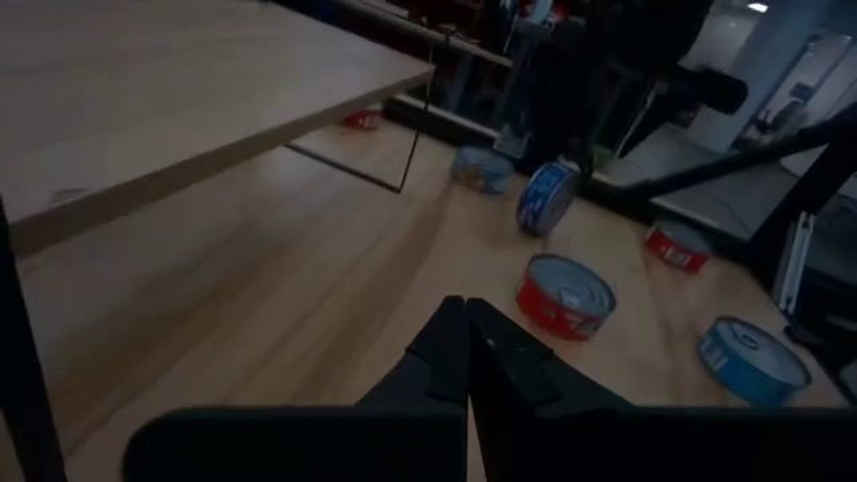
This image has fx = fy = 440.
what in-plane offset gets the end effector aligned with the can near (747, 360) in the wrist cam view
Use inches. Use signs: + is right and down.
[10.5, 6.7]

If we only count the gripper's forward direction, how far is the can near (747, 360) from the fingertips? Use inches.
8.8

